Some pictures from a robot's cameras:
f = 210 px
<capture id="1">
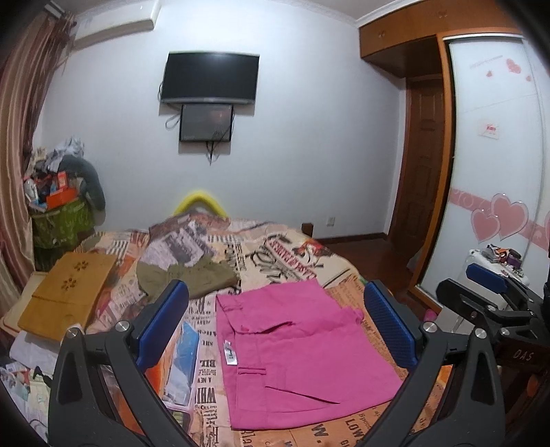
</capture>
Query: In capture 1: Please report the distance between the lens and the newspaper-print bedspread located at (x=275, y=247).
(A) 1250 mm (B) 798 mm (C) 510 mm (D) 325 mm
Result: B
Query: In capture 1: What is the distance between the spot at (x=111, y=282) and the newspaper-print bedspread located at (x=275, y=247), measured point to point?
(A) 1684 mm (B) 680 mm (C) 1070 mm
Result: B
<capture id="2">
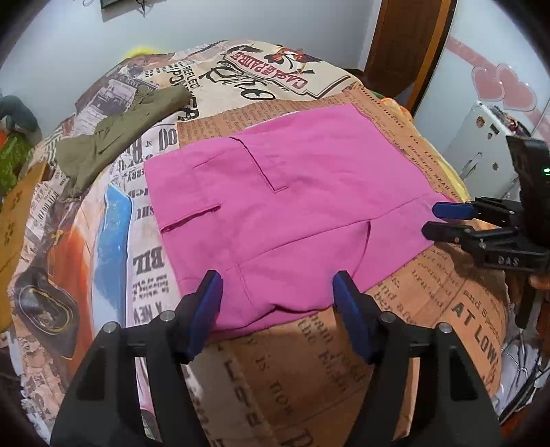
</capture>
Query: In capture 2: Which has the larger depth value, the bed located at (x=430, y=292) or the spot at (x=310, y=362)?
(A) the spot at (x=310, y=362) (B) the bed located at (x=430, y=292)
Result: B
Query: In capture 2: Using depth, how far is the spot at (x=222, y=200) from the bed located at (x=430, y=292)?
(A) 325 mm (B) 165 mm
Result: B
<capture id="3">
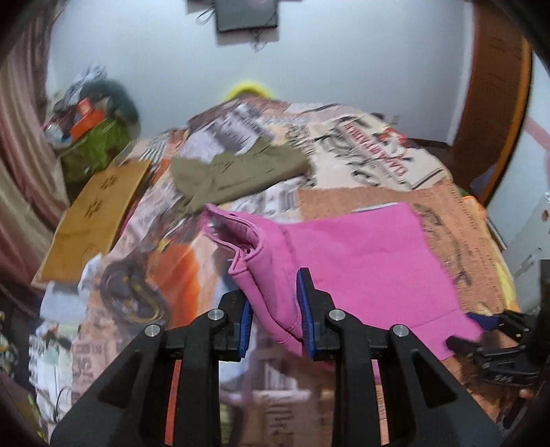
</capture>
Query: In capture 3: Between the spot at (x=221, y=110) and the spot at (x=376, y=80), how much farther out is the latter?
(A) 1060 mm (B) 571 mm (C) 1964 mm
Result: B
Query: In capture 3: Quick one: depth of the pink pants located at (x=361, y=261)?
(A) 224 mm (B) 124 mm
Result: A
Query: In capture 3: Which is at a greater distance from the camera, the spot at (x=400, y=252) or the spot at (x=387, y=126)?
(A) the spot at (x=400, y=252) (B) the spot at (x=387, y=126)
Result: B
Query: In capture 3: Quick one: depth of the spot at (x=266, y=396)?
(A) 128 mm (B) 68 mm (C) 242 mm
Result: A
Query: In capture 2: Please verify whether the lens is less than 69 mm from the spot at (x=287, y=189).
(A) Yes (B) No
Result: B
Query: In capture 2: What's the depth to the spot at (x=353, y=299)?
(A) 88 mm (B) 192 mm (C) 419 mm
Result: A
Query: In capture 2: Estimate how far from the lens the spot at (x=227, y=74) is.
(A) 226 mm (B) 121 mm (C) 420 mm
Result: C
